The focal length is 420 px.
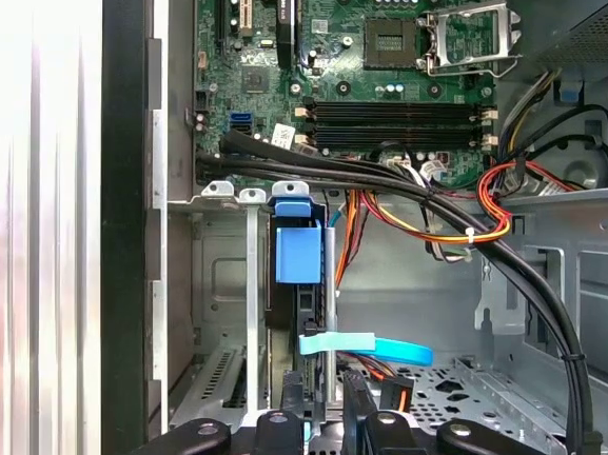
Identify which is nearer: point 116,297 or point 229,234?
point 116,297

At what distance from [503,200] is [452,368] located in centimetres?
14.5

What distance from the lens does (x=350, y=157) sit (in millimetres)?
327

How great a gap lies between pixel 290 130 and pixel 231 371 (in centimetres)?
16.8

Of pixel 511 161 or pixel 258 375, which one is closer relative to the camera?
pixel 258 375

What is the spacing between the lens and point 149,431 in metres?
0.182

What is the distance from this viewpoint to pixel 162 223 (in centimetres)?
18.5

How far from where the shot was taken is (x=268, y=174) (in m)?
0.266

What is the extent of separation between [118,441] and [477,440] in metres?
0.149

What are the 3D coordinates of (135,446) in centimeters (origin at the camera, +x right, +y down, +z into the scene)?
(-7.3, 9.4, 17.8)

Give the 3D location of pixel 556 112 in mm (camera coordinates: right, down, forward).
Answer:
(216, -98, 353)

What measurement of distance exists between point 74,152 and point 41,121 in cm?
3.8

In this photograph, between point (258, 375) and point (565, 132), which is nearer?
point (258, 375)

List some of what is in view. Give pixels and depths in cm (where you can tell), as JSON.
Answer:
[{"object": "blue data cable", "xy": [369, 349]}, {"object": "disk", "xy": [300, 283], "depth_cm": 20.1}]

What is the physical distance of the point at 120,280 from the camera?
0.581 feet

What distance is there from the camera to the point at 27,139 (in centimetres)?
34.4

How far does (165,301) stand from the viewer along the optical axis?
0.186 meters

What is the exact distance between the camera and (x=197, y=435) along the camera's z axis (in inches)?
4.02
